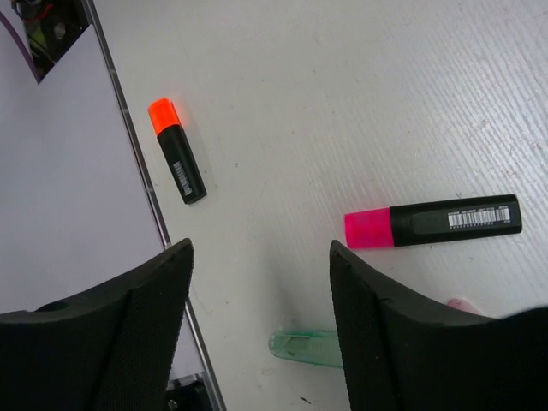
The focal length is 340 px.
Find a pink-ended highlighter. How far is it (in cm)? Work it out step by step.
Position in the image: (463, 218)
Endpoints: (430, 202), (435, 243)
Apparent size = √((435 - 430)² + (243 - 202)²) = 41 px
True size ≈ 2.6 cm
Depth = focal length × true size / apparent size = 340 × 2.6 / 41 = 21.6 cm
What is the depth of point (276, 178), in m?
0.279
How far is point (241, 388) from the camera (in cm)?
29.6
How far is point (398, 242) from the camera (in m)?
0.222
